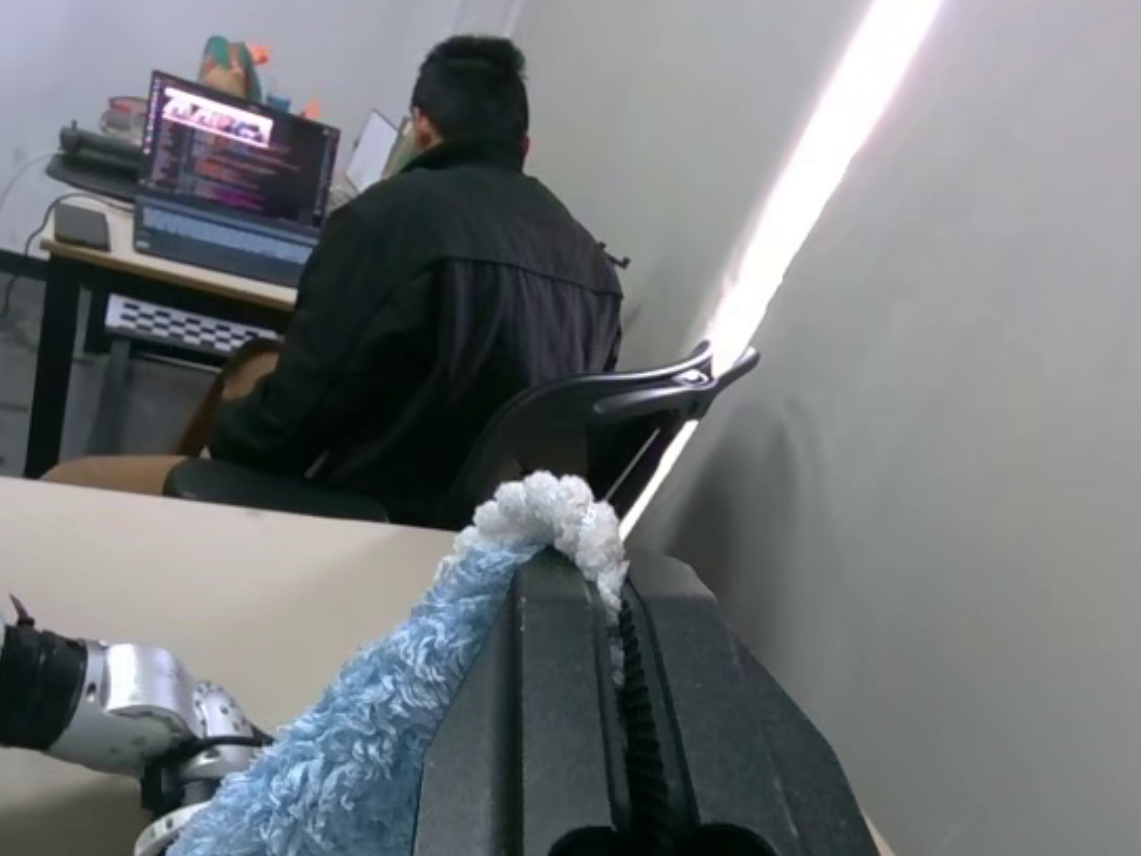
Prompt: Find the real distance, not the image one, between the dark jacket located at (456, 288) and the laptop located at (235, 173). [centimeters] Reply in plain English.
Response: Somewhere around 64.3 cm.

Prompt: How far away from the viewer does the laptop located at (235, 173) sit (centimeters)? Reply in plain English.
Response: The laptop located at (235, 173) sits about 135.8 cm away.

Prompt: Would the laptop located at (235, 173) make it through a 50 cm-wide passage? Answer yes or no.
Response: yes

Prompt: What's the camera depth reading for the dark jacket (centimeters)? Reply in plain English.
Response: 93.3 cm, roughly.

